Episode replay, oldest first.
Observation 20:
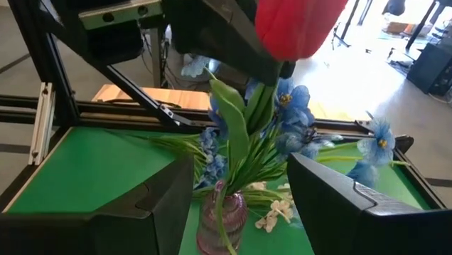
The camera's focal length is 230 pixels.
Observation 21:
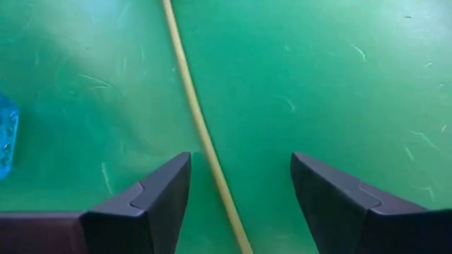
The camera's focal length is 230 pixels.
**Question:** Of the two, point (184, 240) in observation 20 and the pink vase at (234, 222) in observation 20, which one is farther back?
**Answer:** point (184, 240) in observation 20

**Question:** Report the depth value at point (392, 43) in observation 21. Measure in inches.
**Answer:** 4.9

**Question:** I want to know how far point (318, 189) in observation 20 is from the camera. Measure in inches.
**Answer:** 3.1

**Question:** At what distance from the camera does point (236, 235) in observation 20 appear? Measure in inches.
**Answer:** 11.3

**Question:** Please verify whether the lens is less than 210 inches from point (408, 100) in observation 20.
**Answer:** Yes

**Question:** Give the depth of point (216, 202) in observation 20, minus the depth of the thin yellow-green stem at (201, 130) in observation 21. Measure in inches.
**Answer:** 5.6

